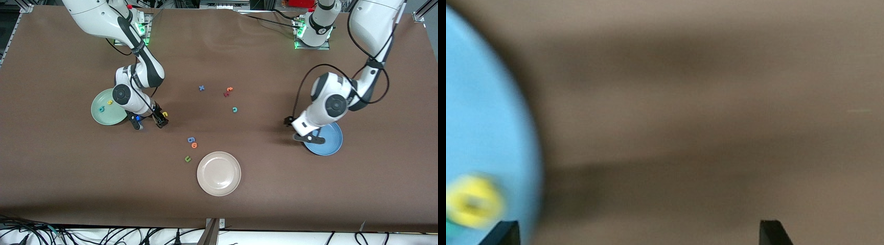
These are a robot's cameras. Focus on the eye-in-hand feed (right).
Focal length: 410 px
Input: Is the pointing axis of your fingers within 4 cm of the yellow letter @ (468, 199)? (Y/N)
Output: N
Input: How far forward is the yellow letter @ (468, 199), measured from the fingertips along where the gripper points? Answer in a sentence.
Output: Moving straight along its axis, the tool tip reaches the level of the yellow letter @ (468, 199) after 5 cm.
